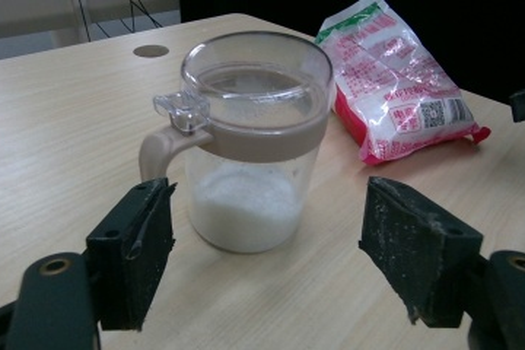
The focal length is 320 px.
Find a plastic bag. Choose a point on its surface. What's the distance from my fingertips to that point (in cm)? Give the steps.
Where the fingertips would meet: pixel (270, 196), depth ≈ 11.4 cm
Plastic bag: pixel (403, 113), depth ≈ 26.1 cm
Ahead = object depth - fingertip depth = 26.1 - 11.4 = 14.7 cm
Right of the fingertips ≈ 12.3 cm
Down from the fingertips ≈ -5.9 cm
Total distance = √(ahead² + right² + down²) = √(14.7² + 12.3² + (-5.9)²) = 20.1 cm
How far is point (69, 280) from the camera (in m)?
0.060
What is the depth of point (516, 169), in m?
0.290
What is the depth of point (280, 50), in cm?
18.3
